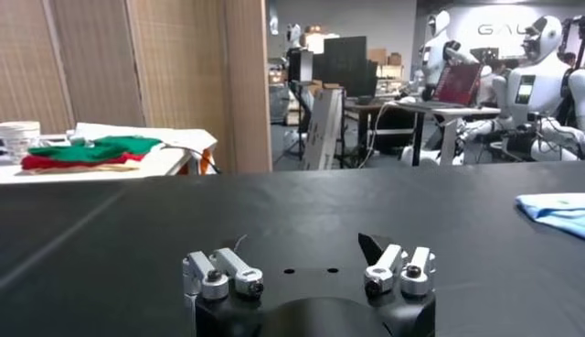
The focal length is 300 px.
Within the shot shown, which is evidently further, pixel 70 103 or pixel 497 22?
pixel 497 22

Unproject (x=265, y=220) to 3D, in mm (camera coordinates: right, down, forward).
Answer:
(-37, 69, 412)

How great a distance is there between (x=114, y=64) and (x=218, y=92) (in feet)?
1.80

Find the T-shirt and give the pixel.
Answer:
(558,211)

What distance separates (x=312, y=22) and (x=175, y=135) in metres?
6.22

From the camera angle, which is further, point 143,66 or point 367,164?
point 367,164

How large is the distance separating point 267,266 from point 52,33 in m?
2.02

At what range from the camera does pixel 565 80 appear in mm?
1588

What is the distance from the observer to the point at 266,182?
54.7 centimetres

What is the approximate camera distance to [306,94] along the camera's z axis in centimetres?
368.8

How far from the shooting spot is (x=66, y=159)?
2.018ft

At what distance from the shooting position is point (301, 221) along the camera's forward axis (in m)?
0.41

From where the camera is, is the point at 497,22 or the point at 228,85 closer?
the point at 228,85

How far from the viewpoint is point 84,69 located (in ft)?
5.40

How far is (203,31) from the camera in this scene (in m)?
1.66

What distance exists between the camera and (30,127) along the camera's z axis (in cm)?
69.5

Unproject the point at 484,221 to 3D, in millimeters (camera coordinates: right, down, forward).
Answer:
(257, 68, 398)

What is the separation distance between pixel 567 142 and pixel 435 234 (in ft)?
5.39
